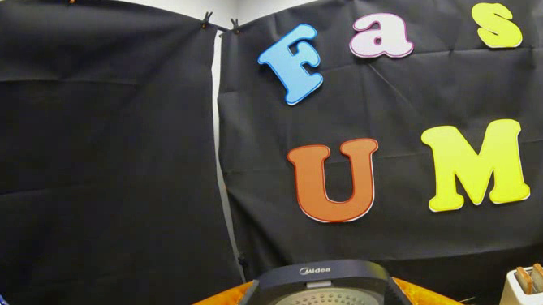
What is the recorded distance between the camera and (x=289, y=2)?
1.399 metres

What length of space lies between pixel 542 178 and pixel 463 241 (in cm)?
33.2

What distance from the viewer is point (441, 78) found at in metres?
0.655

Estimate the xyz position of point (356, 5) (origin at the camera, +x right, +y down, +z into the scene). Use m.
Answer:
(0.297, -0.683, 0.846)

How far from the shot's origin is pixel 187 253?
84.0cm

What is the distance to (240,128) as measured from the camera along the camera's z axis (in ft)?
3.387

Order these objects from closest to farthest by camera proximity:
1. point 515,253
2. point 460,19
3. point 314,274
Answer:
point 314,274 → point 515,253 → point 460,19

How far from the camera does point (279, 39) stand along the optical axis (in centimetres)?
99.2

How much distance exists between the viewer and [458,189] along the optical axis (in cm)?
58.5

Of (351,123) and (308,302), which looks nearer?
(308,302)

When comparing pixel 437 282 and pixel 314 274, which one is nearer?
pixel 314 274

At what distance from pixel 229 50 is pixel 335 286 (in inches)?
44.52

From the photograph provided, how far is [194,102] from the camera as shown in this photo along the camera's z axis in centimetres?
98.1

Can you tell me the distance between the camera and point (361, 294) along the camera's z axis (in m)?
0.263

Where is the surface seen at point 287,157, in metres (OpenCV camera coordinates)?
(0.057, 0.021, 0.923)

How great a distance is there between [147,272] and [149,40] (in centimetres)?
90.6

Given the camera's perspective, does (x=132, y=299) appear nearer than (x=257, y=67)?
Yes

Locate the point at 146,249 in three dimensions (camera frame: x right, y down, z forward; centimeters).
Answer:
(-42.9, 34.0, 72.9)

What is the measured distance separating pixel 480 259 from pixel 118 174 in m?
1.125

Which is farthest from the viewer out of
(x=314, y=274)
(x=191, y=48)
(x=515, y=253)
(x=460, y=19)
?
(x=191, y=48)

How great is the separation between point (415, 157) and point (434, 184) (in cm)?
10.9

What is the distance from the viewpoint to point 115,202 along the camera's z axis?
69.2cm

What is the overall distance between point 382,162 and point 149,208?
0.769 metres
